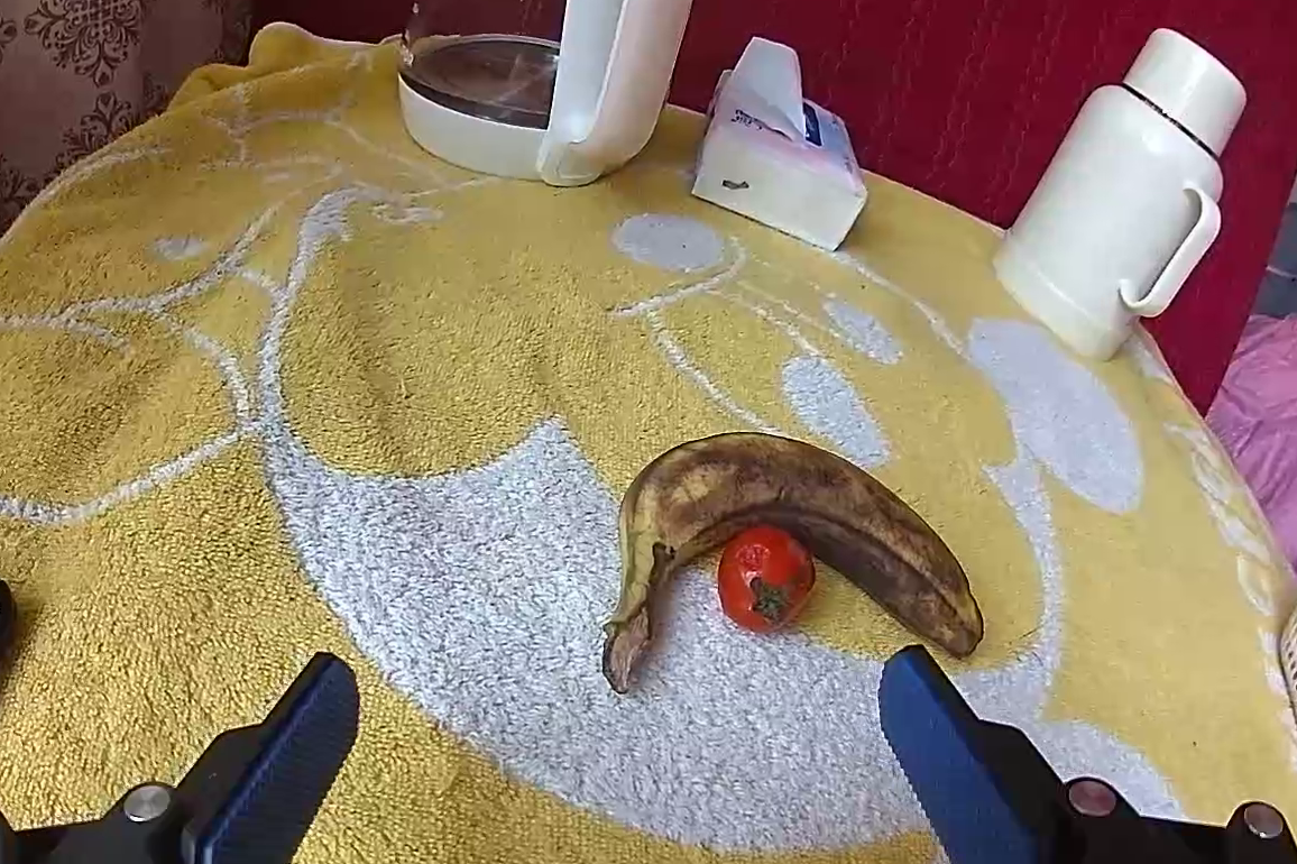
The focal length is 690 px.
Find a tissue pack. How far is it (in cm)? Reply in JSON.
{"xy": [783, 162], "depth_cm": 33.8}
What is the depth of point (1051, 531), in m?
0.257
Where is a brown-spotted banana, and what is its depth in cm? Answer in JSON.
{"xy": [806, 509], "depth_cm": 19.6}
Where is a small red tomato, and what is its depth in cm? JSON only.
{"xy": [766, 582], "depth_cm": 17.4}
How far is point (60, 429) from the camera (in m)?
0.159
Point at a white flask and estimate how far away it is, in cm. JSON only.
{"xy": [1120, 195], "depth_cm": 33.9}
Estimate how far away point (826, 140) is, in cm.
35.9
